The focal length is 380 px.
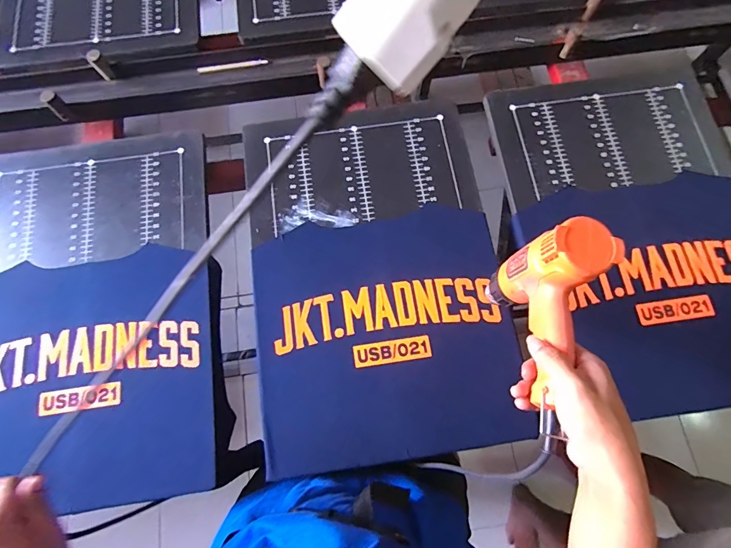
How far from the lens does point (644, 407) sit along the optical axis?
1.885ft

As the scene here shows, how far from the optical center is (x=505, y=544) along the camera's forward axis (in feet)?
4.255

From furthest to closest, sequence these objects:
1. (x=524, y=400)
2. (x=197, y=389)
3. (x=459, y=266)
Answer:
(x=459, y=266), (x=197, y=389), (x=524, y=400)

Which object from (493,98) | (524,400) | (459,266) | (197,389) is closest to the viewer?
(524,400)

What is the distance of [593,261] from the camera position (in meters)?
0.358

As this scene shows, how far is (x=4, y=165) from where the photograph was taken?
2.331 ft

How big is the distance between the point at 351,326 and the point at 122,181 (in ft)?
1.620

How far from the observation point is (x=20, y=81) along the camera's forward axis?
2.421 feet

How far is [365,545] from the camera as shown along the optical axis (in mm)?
346

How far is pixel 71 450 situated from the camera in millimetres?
571

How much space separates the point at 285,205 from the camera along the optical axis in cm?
66.8

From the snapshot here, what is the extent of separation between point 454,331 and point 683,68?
2.328 ft

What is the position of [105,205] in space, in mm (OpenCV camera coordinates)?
(-466, -123, 684)

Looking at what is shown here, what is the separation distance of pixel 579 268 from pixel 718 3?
83.9cm

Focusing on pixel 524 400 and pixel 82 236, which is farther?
pixel 82 236

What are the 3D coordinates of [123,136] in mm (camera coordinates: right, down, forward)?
(-469, -268, 741)

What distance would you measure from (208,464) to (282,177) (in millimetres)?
470

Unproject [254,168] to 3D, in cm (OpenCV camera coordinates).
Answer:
(-20.7, -19.7, 71.1)

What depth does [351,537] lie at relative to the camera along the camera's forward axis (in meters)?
0.355

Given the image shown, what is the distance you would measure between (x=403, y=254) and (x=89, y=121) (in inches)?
25.80

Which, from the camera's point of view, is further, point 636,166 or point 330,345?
point 636,166

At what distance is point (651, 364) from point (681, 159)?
0.384 meters

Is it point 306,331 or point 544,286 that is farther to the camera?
point 306,331
